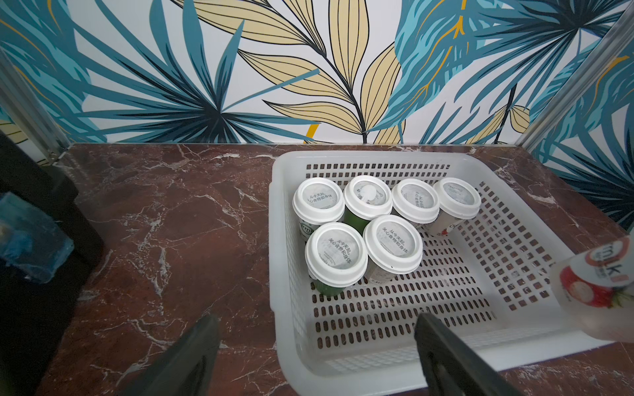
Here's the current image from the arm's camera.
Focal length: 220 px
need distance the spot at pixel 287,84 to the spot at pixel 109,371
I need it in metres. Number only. 0.474
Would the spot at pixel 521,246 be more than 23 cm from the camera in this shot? yes
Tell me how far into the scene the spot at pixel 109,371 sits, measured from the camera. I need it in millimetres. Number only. 224
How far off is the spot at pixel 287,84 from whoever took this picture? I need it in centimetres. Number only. 46.1
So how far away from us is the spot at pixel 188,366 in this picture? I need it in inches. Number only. 2.9
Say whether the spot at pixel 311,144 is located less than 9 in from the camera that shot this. no
